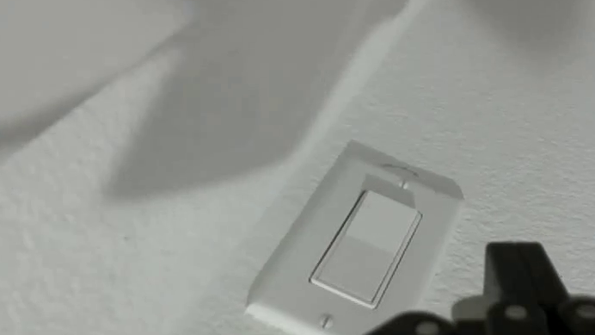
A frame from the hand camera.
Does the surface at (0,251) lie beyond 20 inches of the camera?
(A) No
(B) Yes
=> A
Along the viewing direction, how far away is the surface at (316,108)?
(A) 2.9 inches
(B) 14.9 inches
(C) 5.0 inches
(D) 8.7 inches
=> B
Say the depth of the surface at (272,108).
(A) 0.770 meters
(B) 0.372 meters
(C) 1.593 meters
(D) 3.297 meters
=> B
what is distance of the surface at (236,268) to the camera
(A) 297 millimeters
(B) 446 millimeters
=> A
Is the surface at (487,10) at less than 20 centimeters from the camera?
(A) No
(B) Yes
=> A
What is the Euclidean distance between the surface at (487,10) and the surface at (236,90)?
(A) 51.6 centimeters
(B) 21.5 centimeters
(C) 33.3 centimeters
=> B
